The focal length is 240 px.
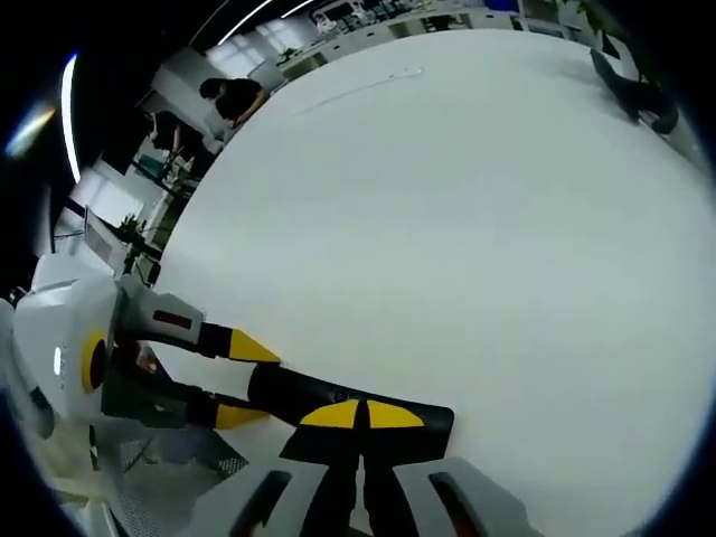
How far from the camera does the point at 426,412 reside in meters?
0.11

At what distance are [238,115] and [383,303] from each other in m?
2.10

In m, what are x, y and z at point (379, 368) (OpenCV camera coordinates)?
(0.013, 0.051, 0.141)

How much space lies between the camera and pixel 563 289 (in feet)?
0.34

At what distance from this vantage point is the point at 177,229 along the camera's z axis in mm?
544

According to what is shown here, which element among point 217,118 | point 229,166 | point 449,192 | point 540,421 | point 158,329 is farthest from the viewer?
point 217,118

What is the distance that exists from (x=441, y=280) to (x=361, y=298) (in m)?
0.06

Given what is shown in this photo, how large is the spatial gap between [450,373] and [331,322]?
90 millimetres

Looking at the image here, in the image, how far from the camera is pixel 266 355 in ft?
0.54

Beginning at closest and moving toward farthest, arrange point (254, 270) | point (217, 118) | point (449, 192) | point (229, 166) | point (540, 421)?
1. point (540, 421)
2. point (449, 192)
3. point (254, 270)
4. point (229, 166)
5. point (217, 118)

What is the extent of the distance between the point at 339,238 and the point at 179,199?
6.764 feet

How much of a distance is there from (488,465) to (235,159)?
2.314ft

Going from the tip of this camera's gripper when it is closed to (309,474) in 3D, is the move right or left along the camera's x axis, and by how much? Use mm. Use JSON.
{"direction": "left", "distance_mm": 25}

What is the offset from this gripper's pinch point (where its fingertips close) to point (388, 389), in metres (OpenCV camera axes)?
(0.006, 0.007, 0.006)

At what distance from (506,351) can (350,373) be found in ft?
0.32

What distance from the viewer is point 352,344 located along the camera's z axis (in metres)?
0.16

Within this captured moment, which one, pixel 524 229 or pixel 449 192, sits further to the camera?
pixel 449 192

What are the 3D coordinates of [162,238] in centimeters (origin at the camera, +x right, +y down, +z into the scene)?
(-165.6, -41.1, 144.8)

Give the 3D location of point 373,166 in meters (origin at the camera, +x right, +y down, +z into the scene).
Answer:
(0.014, -0.122, 0.215)

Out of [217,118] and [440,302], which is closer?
[440,302]

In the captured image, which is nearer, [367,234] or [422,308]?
[422,308]

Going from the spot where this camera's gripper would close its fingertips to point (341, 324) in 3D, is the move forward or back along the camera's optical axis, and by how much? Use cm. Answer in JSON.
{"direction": "forward", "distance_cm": 3.8}

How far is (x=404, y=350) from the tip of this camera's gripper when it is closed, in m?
0.03

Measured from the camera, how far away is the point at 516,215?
5.20 inches

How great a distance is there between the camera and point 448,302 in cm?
13.7

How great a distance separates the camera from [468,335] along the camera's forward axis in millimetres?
124

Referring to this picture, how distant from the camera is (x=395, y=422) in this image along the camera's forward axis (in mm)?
82
